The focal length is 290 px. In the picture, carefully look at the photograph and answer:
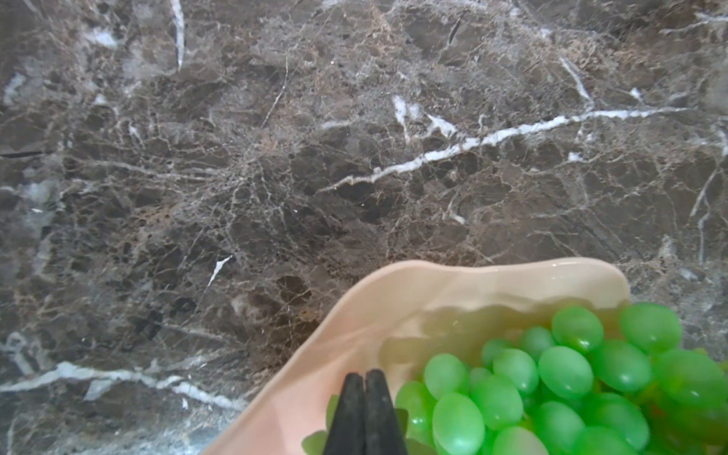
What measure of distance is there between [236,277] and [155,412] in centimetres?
7.4

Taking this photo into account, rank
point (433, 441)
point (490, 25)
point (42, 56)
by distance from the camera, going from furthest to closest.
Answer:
point (490, 25) > point (42, 56) > point (433, 441)

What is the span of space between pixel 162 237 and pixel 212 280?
0.034 meters

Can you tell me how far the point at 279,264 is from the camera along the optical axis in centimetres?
16.2

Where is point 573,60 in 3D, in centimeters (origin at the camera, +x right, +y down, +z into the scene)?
(14.7, -11.0, 20.0)

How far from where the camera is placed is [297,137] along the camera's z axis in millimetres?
166

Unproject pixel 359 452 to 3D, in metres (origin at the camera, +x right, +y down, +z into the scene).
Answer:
(-0.001, 0.046, 0.064)

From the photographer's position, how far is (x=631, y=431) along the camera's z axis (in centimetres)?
10.3

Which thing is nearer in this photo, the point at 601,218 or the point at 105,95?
the point at 105,95

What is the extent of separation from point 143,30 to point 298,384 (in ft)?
0.614

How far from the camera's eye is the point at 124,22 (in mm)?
153

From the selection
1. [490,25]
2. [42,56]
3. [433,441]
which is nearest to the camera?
[433,441]

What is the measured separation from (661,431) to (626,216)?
0.146 metres

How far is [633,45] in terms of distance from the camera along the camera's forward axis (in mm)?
209

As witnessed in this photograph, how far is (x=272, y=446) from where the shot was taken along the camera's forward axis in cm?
12.2

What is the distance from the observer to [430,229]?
17.8 centimetres

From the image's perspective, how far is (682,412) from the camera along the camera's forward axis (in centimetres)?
10.0

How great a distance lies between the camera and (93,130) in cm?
14.9

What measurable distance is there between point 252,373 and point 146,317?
0.061 meters

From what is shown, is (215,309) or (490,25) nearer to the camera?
(215,309)

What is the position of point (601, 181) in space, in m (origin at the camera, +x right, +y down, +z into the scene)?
(0.167, -0.031, 0.200)

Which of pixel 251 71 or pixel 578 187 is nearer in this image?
pixel 251 71

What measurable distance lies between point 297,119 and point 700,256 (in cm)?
30.3
